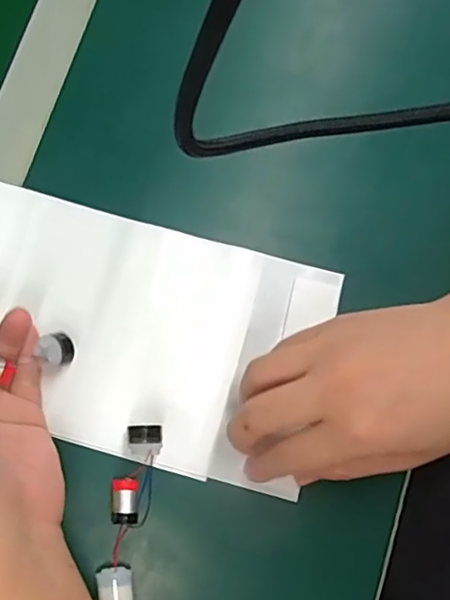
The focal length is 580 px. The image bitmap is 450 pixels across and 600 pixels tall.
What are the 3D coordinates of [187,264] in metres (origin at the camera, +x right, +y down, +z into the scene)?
(-0.027, -0.021, 0.388)

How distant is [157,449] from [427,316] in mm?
161

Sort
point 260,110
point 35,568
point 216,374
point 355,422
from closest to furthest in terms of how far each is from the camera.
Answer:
point 35,568, point 355,422, point 216,374, point 260,110

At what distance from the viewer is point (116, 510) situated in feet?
1.06

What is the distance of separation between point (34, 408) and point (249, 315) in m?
0.15

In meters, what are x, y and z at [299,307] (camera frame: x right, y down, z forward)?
(0.045, 0.008, 0.399)

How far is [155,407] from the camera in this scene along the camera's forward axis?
0.36 meters

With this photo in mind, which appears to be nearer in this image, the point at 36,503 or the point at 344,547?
the point at 36,503

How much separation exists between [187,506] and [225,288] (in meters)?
0.14

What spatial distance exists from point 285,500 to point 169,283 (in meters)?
0.15

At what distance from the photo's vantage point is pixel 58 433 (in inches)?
13.43

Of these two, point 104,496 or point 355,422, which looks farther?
point 104,496

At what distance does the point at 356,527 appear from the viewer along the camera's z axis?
0.35 metres

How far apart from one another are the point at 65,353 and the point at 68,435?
52 mm

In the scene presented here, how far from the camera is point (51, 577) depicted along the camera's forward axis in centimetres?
25.7

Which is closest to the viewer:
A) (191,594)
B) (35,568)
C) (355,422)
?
(35,568)

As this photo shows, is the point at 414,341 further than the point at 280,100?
No

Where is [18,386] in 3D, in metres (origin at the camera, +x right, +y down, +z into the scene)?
(-0.126, 0.053, 0.333)

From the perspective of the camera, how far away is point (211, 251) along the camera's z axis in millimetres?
392

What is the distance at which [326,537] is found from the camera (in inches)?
13.85

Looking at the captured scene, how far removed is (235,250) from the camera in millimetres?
396

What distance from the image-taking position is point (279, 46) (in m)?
0.46

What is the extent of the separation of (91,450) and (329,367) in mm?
150
